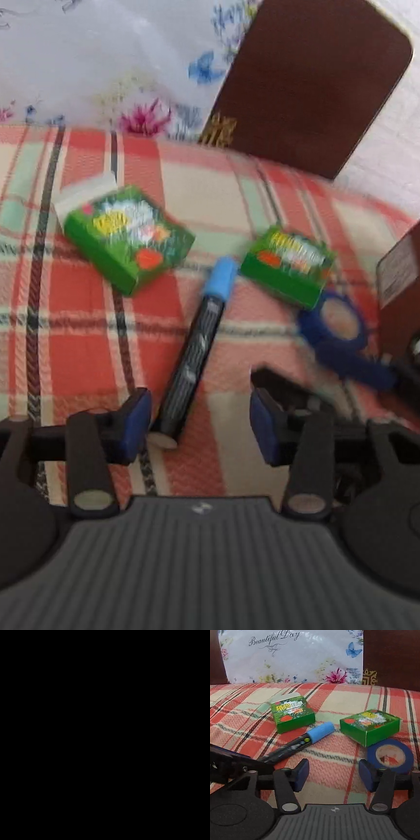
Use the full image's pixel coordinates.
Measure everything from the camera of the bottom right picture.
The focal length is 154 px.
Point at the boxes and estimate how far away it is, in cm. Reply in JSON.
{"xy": [293, 714], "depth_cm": 21.4}
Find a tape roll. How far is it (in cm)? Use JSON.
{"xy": [390, 754], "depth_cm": 15.6}
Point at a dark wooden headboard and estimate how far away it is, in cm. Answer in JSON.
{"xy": [404, 641], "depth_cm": 26.5}
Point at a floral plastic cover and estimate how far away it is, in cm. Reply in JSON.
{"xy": [293, 646], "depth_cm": 32.2}
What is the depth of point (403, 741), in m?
0.188
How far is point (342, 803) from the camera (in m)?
0.128
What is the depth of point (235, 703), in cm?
28.5
